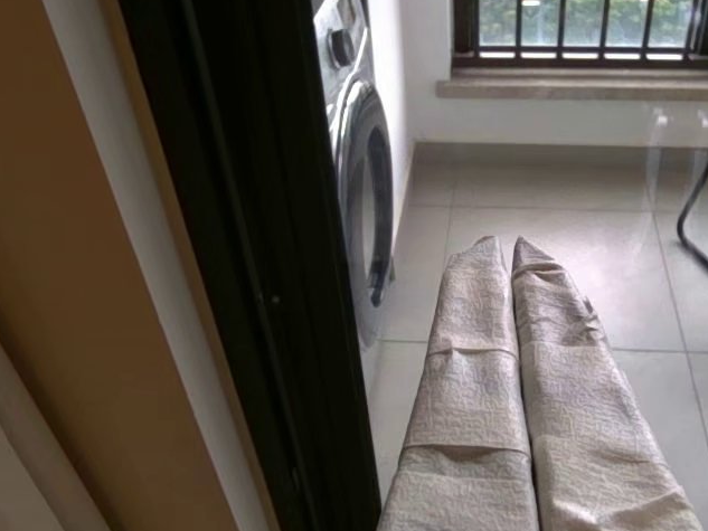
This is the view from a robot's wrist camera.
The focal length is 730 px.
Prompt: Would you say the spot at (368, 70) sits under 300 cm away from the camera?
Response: Yes.

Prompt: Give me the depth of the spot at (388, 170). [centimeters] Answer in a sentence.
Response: The spot at (388, 170) sits 149.8 cm from the camera.

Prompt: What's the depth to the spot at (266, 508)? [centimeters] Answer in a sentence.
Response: Measured from the camera, the spot at (266, 508) is 87.9 cm away.

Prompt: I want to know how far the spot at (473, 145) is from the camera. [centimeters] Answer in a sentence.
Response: In this image, the depth of the spot at (473, 145) is roughly 220.7 cm.

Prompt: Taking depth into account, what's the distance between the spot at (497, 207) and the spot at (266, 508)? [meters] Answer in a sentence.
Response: From the spot at (497, 207) to the spot at (266, 508) it is 1.343 m.

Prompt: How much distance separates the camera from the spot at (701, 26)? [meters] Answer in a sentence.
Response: Looking through the camera, the spot at (701, 26) is about 1.981 m away.

